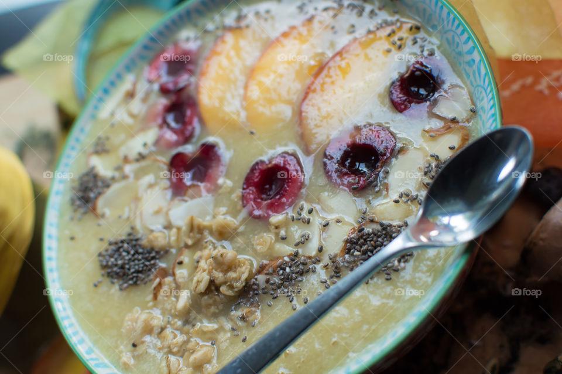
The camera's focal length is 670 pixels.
Q1. In the real world, how long is the spoon bowl at [474, 189]? A rough figure will do. Don't use digits.
A1. forty millimetres

Q2. I'm about to grab the sliced peach at [351, 83]. How wide is it? A rough figure will do. Don't use digits.
A2. twenty-two millimetres

Q3. Would you mind estimating how wide the halved cherry at [358, 156] is? A rough figure will do. Don't use digits.
A3. twenty-three millimetres

Q4. Tell me how far into the scene the spoon bowl at [474, 189] sits, measured from the camera. A rough figure will do. Don't use digits.
A4. one hundred eighty-one millimetres

Q5. Any idea how far the sliced peach at [351, 83] is from the spoon bowl at [474, 189]? A rough figure will do. Don't use digits.
A5. fifty-three millimetres

